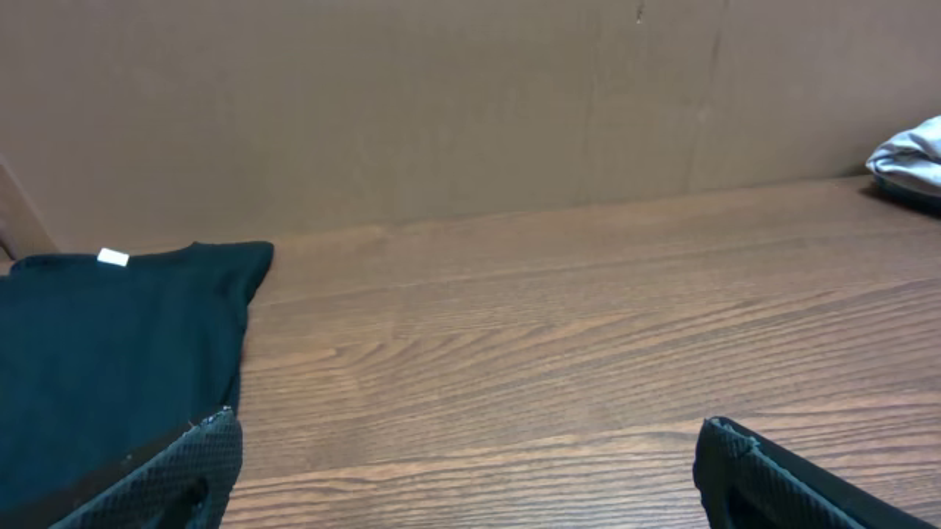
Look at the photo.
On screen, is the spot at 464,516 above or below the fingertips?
In the frame, the spot at 464,516 is below the fingertips.
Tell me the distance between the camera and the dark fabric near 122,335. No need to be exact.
The dark fabric near 122,335 sits about 370 mm away.
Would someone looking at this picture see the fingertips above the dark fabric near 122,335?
No.
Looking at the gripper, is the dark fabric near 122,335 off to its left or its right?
The answer is left.
